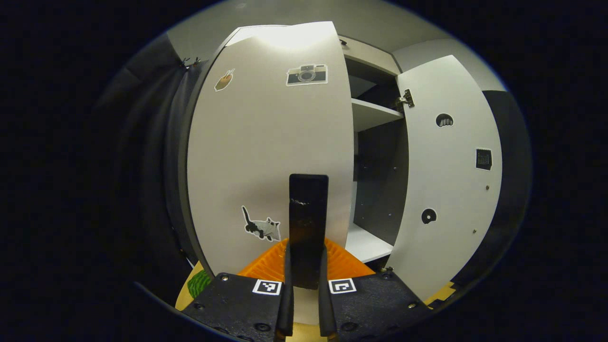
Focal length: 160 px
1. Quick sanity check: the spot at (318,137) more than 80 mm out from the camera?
yep
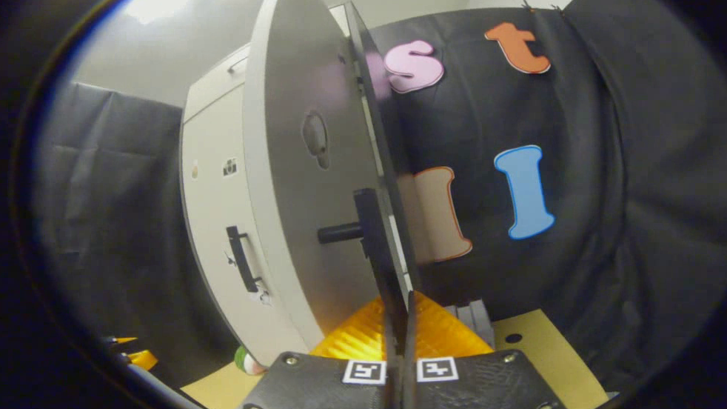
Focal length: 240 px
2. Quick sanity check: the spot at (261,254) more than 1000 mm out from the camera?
nope
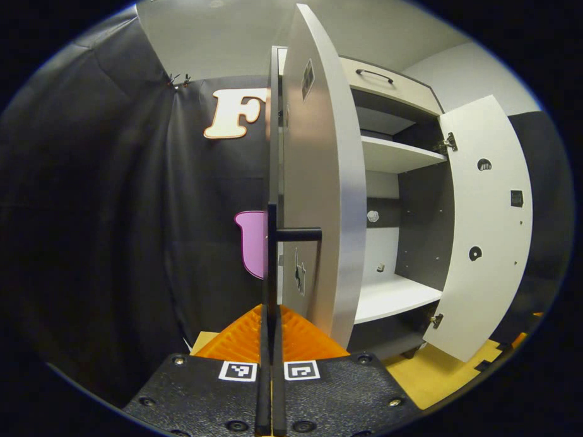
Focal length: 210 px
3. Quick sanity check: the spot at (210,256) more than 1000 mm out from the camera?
nope
